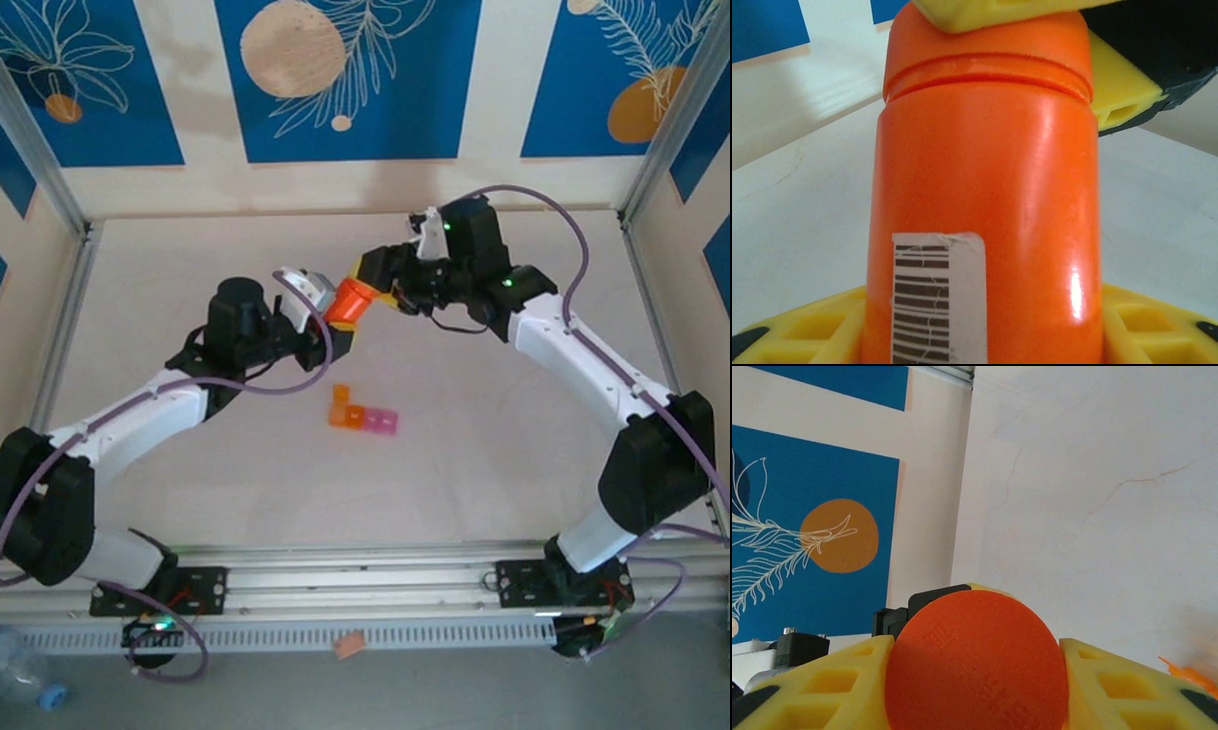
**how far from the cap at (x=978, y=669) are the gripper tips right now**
Looks like 17 millimetres.

